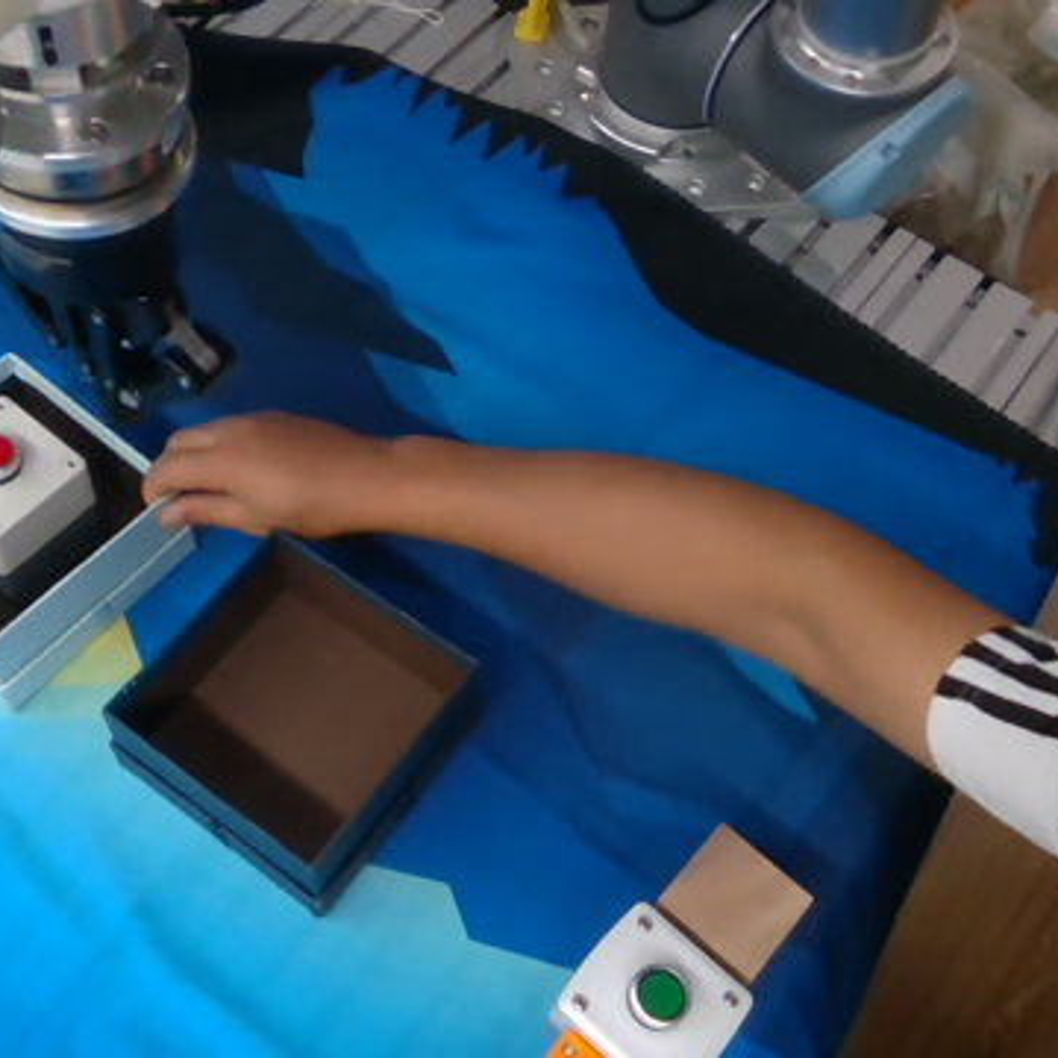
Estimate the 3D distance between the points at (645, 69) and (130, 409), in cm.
51.0
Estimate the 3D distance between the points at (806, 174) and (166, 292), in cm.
51.7
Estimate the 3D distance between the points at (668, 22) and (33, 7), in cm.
60.6
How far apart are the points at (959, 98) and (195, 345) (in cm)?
55.2
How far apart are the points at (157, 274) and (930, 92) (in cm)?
54.2
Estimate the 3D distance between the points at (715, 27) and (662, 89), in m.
0.067
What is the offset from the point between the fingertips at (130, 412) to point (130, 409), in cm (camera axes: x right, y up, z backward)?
0.4, 0.0, 2.0
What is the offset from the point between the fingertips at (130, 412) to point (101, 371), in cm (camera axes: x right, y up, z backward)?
-0.6, 1.6, 3.8
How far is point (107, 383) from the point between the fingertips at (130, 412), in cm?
4.2
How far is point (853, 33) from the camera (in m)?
0.797
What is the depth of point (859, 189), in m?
0.866
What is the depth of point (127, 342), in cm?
57.6
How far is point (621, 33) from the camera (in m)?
0.954
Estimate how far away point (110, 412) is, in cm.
64.6
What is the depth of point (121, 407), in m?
0.635
